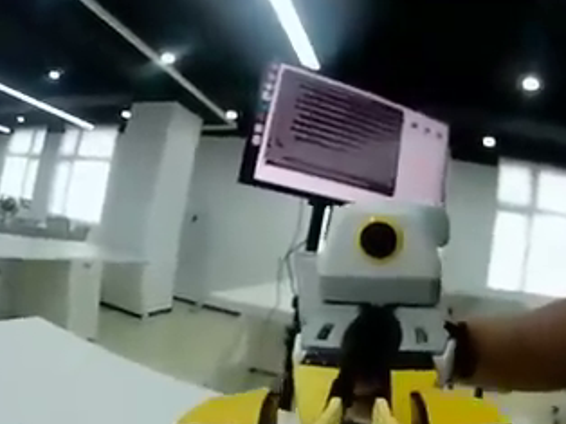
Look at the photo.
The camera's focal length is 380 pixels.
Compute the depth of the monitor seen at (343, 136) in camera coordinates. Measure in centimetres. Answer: About 99.0 centimetres from the camera.
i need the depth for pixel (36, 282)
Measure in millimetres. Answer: Pixel (36, 282) sits about 2792 millimetres away.
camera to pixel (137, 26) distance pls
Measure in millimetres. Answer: Depth: 3176 millimetres.
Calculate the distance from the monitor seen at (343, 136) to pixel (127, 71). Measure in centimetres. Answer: It's about 401.2 centimetres.
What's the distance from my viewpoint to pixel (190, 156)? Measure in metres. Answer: 4.856 metres, roughly.
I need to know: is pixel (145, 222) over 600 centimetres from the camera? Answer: no
